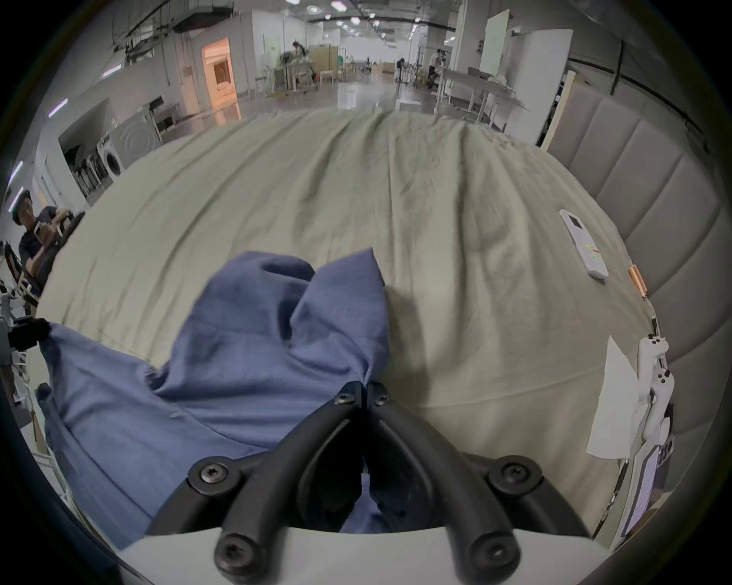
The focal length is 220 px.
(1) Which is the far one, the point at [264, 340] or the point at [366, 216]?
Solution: The point at [366, 216] is further away.
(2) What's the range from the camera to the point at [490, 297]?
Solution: The camera is 7.0 inches from the point at [490, 297].
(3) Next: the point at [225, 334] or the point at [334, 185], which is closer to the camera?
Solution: That would be the point at [225, 334].
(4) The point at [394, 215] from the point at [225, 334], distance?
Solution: The distance is about 7.8 inches.
